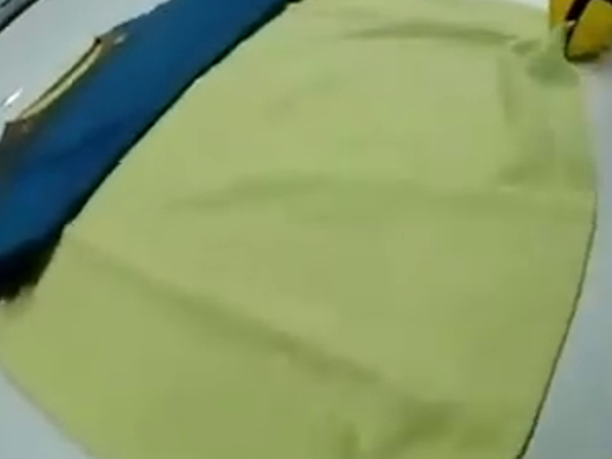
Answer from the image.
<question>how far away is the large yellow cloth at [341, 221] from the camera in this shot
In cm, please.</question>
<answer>approx. 17 centimeters</answer>
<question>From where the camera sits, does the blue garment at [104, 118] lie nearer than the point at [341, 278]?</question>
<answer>no</answer>
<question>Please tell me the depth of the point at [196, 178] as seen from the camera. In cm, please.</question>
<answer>approx. 21 centimeters</answer>
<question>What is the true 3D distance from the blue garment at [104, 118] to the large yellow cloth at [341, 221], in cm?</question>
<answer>approx. 20 centimeters</answer>
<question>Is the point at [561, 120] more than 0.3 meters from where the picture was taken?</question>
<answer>no</answer>
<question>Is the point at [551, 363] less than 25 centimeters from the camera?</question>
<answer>yes</answer>
